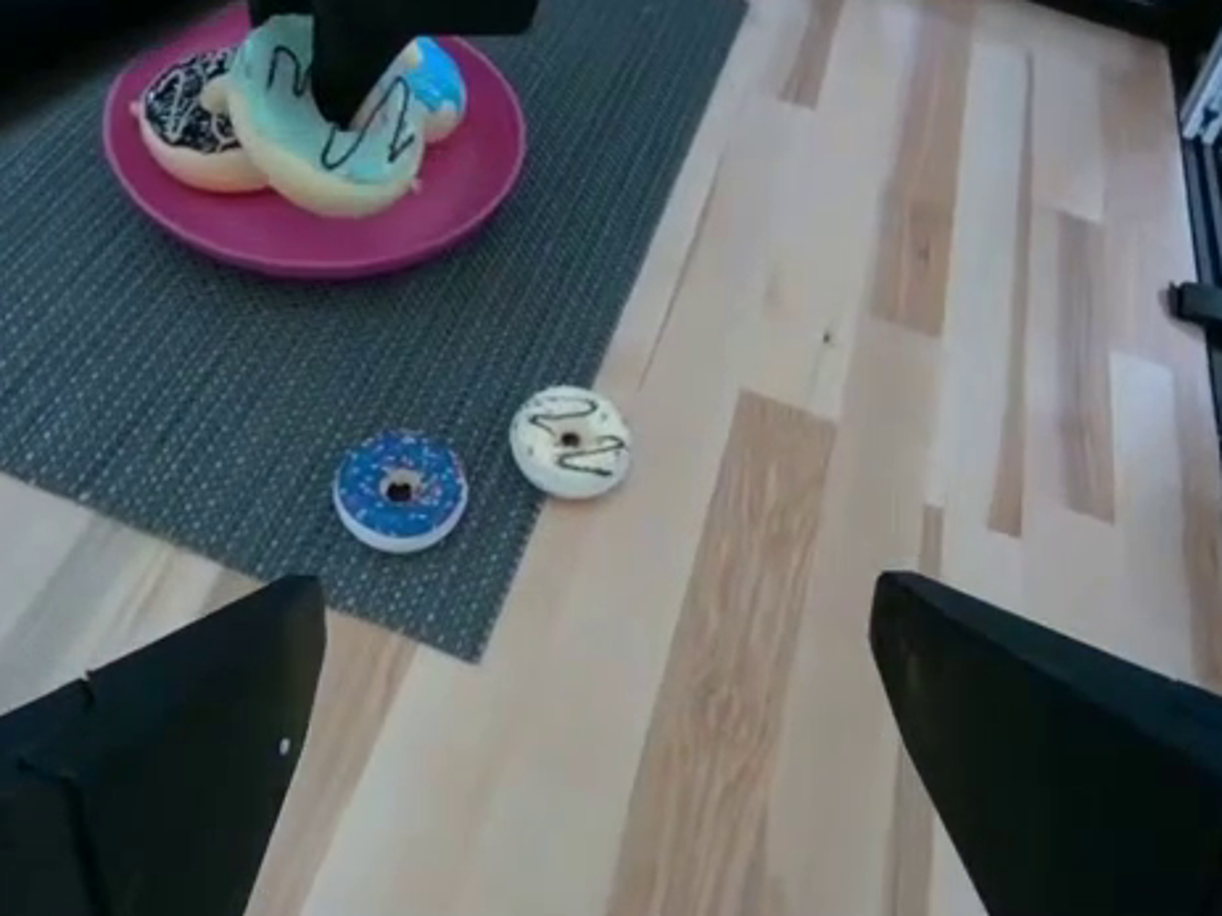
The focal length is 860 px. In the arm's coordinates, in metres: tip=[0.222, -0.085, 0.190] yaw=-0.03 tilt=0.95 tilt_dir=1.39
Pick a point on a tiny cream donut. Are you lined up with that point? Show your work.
Tiny cream donut: pixel (571, 455)
Going straight down, the gripper lands at: (441, 867)
Gap right in the picture ≈ 0.041 m
Gap up in the picture ≈ 0.146 m
Picture right, in the arm's axes = (cos(yaw), sin(yaw)) = (cos(-0.03), sin(-0.03)) = (1.000, -0.030)
Picture up, in the arm's axes = (-sin(yaw), cos(yaw)) = (0.030, 1.000)
Move = gap right × picture right + gap up × picture up = 0.041 × (1.000, -0.030) + 0.146 × (0.030, 1.000) = (0.045, 0.145) m
Target = tip + move = (0.222, -0.085) + (0.045, 0.145) = (0.267, 0.060) m
Length of the move = √(0.045² + 0.145²) = 0.152 m
Lined up (within 0.02 m)? 0.152 ≥ 0.02, so no
